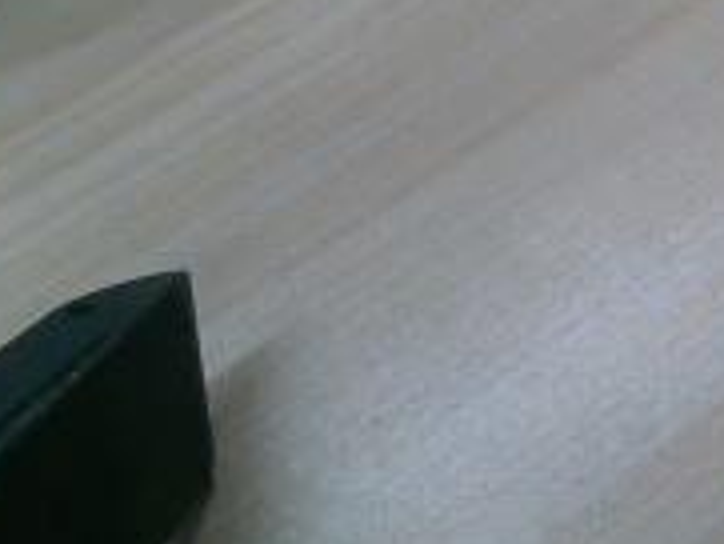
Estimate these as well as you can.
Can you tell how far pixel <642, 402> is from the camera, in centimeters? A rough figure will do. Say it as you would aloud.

Twelve centimetres.

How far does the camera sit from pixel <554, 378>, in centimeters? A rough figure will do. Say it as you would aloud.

Twelve centimetres.

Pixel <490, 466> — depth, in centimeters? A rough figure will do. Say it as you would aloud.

Twelve centimetres.

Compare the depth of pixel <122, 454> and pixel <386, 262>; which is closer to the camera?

Pixel <122, 454>.

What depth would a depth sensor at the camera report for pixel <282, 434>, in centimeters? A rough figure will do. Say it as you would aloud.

Thirteen centimetres.

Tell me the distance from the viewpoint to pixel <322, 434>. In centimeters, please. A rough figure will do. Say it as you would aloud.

Thirteen centimetres.

